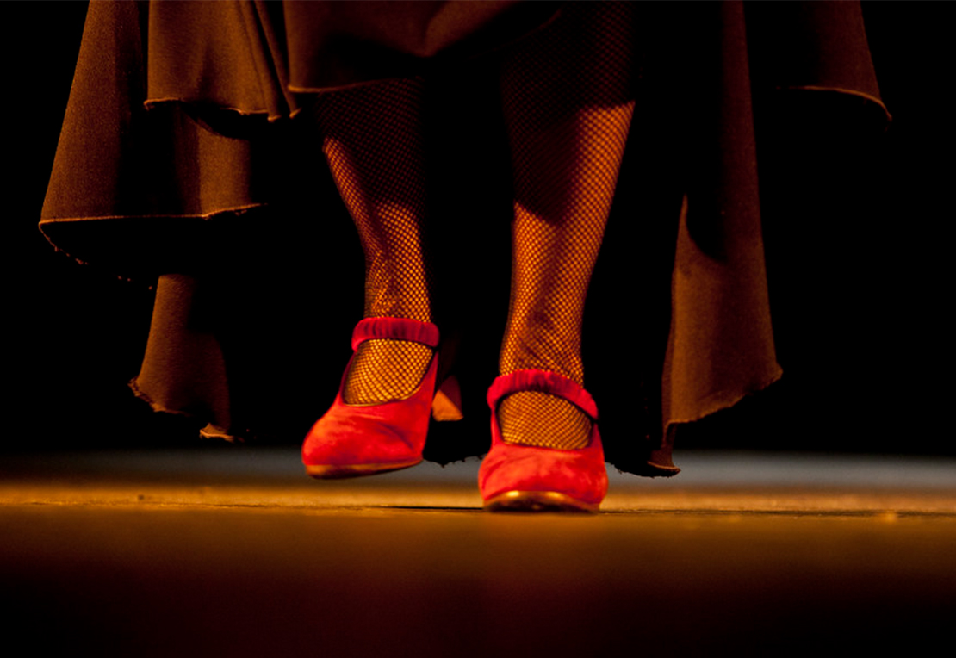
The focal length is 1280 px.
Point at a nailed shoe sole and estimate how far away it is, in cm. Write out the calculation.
Position in the image: (355, 469)
Edges: (307, 473), (420, 462)
Span in the image = √((420 − 307)² + (473 − 462)²) = 114 px
Actual span ≈ 8.6 cm
Depth = focal length × actual span ÷ span in the image = 1280 × 8.6 ÷ 114 = 96.6 cm
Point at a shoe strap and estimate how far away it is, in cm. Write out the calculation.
Position in the image: (542, 387)
Edges: (492, 382), (592, 398)
Span in the image = √((592 − 492)² + (398 − 382)²) = 101 px
Actual span ≈ 8.0 cm
Depth = focal length × actual span ÷ span in the image = 1280 × 8.0 ÷ 101 = 101.4 cm
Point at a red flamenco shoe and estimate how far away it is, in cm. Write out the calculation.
Position in the image: (375, 423)
Edges: (338, 476), (428, 323)
Span in the image = √((428 − 338)² + (476 − 323)²) = 178 px
Actual span ≈ 13.7 cm
Depth = focal length × actual span ÷ span in the image = 1280 × 13.7 ÷ 178 = 98.5 cm
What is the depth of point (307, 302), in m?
1.31
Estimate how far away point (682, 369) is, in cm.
106.7
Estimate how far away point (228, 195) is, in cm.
112.0
